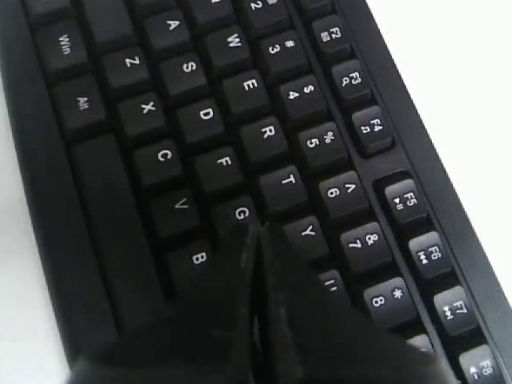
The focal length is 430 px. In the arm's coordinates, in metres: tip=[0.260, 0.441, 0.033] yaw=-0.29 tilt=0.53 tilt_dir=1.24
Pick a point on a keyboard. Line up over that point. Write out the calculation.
Keyboard: at (192, 115)
Going straight down, the gripper lands at: (253, 270)
Offset right in the image ≈ -0.022 m
Offset up in the image ≈ 0.054 m
Image right, in the arm's axes = (cos(yaw), sin(yaw)) = (cos(-0.29), sin(-0.29)) = (0.958, -0.286)
Image up, in the arm's axes = (-sin(yaw), cos(yaw)) = (0.286, 0.958)
Move = offset right * image right + offset up * image up = -0.022 * (0.958, -0.286) + 0.054 * (0.286, 0.958) = (-0.006, 0.058) m
Target = tip + move = (0.260, 0.441) + (-0.006, 0.058) = (0.254, 0.499) m
Length of the move = sqrt((-0.006)^2 + 0.058^2) = 0.058 m
Lined up already (within 0.02 m)? 0.058 >= 0.02, so no
